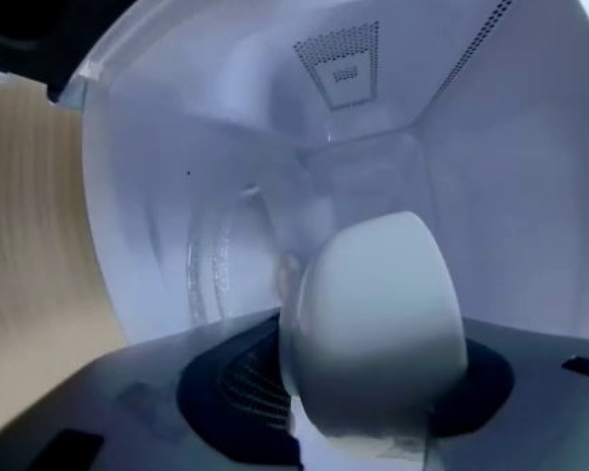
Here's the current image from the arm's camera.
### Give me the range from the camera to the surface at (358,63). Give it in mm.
118 mm

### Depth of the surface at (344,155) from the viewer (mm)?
286 mm

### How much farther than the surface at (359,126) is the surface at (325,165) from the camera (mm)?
62 mm

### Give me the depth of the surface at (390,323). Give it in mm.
68 mm

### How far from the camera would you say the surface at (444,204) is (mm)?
226 mm

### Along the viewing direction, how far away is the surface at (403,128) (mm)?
245 mm

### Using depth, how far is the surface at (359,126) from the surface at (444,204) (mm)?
154 mm

